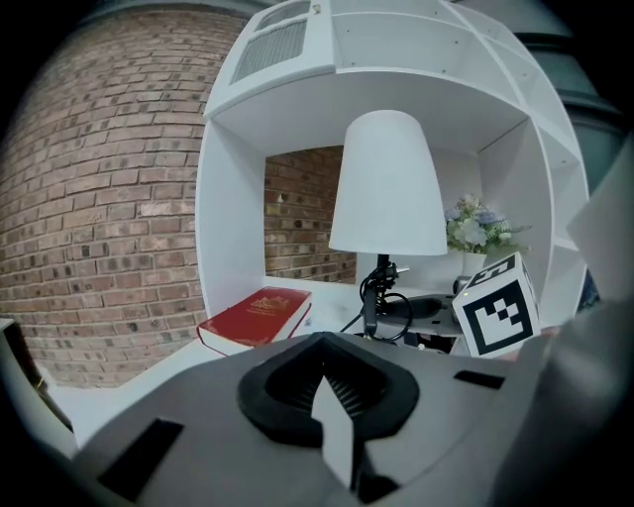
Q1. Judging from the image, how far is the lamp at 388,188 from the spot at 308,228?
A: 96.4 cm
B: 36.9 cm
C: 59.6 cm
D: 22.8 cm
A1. C

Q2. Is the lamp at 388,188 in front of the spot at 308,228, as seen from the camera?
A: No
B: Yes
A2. B

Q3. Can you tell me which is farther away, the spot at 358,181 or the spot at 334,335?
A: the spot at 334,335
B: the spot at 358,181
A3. B

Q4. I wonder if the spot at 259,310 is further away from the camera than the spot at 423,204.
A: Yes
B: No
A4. A

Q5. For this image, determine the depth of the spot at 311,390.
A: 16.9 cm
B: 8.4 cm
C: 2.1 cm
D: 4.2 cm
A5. B

